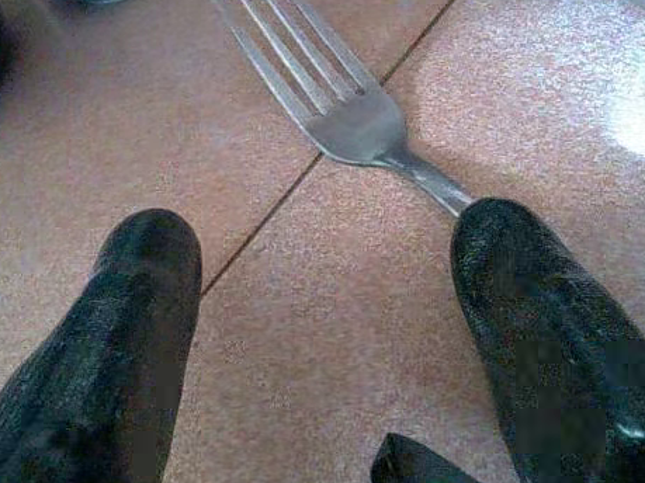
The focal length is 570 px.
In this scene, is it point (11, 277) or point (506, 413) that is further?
point (11, 277)

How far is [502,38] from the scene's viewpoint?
0.141 meters

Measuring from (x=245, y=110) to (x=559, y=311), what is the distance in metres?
0.105

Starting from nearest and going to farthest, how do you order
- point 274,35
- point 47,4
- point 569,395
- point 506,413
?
point 569,395 → point 506,413 → point 274,35 → point 47,4

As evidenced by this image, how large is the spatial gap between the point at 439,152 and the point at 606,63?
42 millimetres

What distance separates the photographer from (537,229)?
3.68 inches

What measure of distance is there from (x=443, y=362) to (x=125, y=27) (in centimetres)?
16.1

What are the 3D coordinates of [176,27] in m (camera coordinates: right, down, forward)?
(-0.049, -0.072, 0.184)

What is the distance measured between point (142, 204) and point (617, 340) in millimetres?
115

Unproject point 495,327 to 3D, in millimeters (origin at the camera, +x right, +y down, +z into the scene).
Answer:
(28, 14, 93)

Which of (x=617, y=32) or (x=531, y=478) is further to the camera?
(x=617, y=32)

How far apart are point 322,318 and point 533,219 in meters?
0.044

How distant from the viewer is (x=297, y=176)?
136 mm

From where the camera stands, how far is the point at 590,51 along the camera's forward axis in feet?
0.427

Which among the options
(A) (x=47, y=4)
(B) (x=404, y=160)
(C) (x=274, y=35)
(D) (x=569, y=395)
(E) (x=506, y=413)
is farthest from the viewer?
(A) (x=47, y=4)

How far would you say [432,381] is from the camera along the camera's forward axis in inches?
4.02

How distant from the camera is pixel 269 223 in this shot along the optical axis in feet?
0.431

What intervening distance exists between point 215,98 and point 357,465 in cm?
10.6

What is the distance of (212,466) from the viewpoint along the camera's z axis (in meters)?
0.105

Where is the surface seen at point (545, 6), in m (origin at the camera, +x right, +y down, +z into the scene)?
(0.057, -0.060, 0.141)

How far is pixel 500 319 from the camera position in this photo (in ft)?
0.296

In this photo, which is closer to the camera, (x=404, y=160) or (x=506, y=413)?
(x=506, y=413)

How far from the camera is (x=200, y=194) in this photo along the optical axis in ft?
0.466
